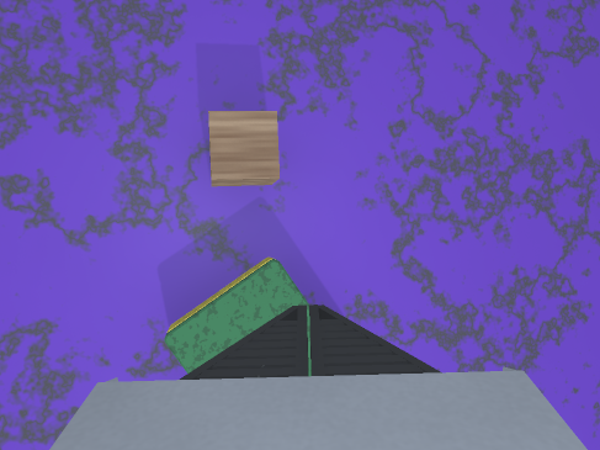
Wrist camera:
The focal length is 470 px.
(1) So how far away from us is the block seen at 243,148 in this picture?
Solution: Around 22.3 cm.
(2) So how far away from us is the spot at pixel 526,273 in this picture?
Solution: Around 28.6 cm.
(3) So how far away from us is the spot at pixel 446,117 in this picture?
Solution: Around 27.8 cm.
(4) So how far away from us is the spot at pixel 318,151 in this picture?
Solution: Around 26.3 cm.
